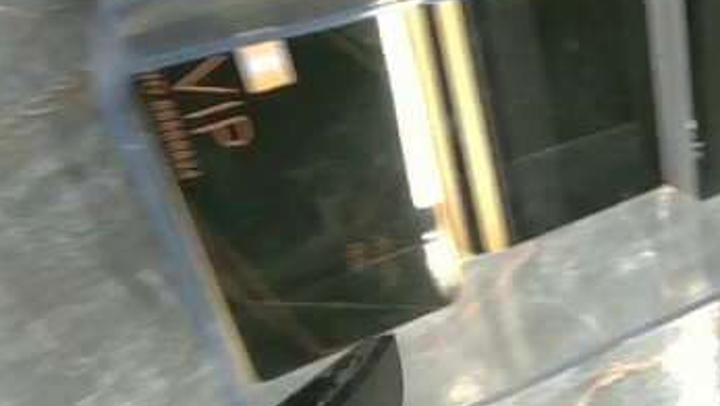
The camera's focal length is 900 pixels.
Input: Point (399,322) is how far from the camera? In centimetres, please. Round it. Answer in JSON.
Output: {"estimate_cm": 24}
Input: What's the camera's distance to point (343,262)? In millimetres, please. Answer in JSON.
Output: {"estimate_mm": 222}
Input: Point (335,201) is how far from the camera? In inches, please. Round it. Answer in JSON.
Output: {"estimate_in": 8}
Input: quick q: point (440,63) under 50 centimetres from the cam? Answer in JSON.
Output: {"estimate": true}
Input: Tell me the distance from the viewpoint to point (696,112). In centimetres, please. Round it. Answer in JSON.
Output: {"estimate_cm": 24}
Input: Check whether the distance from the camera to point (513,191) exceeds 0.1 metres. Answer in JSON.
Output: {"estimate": true}
